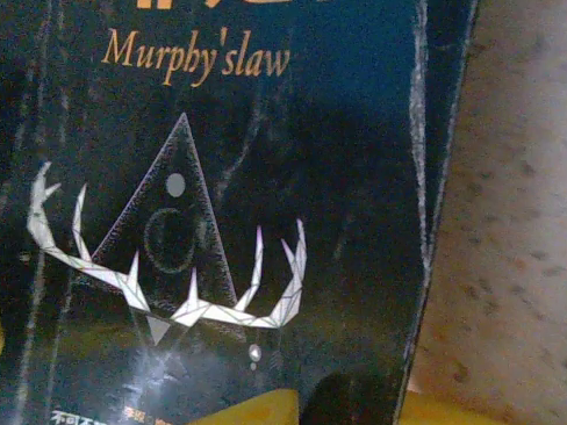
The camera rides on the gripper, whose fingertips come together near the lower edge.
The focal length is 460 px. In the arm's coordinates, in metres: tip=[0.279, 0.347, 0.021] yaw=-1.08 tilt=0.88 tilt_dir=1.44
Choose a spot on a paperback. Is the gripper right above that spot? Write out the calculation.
Paperback: pixel (225, 193)
Spot straight below the gripper: (339, 412)
Gap right in the image ~ -0.018 m
Gap up in the image ~ 0.046 m
Image right, in the arm's axes = (cos(yaw), sin(yaw)) = (cos(-1.08), sin(-1.08)) = (0.471, -0.882)
Image up, in the arm's axes = (-sin(yaw), cos(yaw)) = (0.882, 0.471)
Move = gap right * image right + gap up * image up = -0.018 * (0.471, -0.882) + 0.046 * (0.882, 0.471) = (0.032, 0.038) m
New position = tip + move = (0.279, 0.347) + (0.032, 0.038) = (0.311, 0.385) m
Length of the move = sqrt(0.032**2 + 0.038**2) = 0.050 m
Lined up (within 0.02 m)? 0.050 >= 0.02, so no
